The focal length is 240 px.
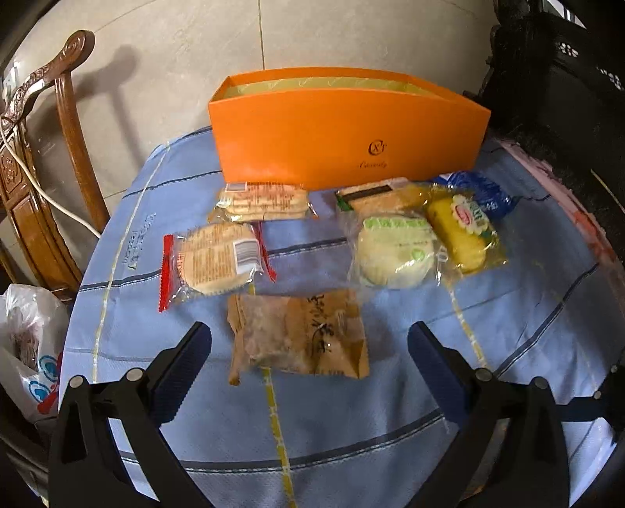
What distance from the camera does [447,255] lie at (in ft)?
0.562

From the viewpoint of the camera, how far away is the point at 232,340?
0.159 meters

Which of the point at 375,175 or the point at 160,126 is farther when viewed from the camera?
the point at 160,126

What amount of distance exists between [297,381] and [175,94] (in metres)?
0.491

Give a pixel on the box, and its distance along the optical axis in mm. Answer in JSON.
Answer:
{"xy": [347, 141], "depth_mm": 216}

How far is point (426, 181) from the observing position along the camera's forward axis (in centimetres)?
27.8

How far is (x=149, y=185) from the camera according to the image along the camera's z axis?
295 mm

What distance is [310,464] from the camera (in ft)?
0.350

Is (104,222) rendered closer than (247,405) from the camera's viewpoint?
No

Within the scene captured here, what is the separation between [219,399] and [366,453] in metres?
0.100

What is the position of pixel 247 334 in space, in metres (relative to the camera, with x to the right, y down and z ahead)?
(-0.041, 0.049, 0.149)

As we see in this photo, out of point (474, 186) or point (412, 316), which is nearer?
point (412, 316)

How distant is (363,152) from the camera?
230 mm

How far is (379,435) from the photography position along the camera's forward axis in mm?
116

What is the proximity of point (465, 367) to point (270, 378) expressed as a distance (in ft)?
0.385

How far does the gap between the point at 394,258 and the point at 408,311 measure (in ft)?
0.143

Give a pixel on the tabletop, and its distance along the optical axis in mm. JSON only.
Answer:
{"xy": [351, 430], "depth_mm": 121}

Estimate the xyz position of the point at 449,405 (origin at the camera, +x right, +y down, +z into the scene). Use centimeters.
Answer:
(4.8, 5.1, 6.2)

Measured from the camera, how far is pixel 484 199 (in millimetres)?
213
